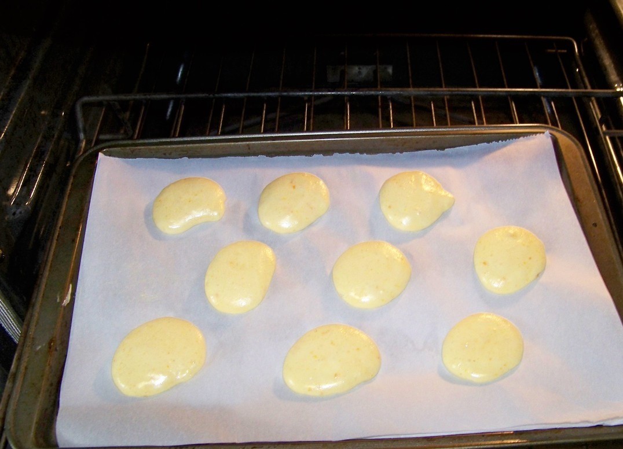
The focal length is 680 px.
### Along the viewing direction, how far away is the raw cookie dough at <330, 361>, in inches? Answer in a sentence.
Its depth is about 17.6 in.

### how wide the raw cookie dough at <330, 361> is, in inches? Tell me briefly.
Approximately 1.8 in.

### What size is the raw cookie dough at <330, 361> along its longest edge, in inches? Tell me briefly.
About 2.5 in, I think.

